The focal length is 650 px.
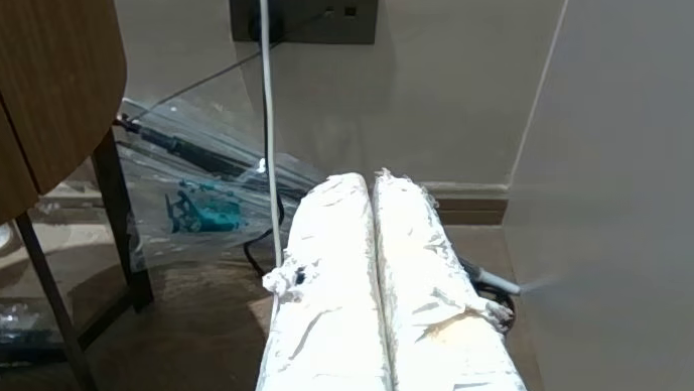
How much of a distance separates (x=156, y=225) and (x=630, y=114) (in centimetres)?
56.6

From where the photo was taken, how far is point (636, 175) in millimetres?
604

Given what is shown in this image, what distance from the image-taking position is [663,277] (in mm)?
555

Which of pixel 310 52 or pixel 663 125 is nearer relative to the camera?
pixel 663 125

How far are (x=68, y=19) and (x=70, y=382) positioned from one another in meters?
0.55

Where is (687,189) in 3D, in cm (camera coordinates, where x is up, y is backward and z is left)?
(0.4, -52.4, -27.0)

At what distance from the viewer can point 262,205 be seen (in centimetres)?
87.2

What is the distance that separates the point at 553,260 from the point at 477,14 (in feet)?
1.02

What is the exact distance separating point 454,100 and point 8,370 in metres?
0.69

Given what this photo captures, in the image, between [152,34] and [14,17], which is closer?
[14,17]

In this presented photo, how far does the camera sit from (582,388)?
71.0cm

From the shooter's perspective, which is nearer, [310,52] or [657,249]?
[657,249]

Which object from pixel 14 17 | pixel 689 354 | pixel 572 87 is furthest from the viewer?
pixel 572 87

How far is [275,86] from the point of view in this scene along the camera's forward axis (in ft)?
2.78

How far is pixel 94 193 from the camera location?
3.286 ft

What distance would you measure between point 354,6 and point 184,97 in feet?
0.85

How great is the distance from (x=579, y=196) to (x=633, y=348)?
0.19 metres

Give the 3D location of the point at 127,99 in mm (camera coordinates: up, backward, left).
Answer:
(127, -846, 292)

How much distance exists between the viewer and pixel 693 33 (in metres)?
0.52

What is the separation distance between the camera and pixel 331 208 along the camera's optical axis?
108 millimetres

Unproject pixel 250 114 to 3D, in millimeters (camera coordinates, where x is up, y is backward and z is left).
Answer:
(110, -881, 133)

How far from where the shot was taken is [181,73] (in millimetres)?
831

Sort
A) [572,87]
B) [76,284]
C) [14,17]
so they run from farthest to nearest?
[76,284] → [572,87] → [14,17]
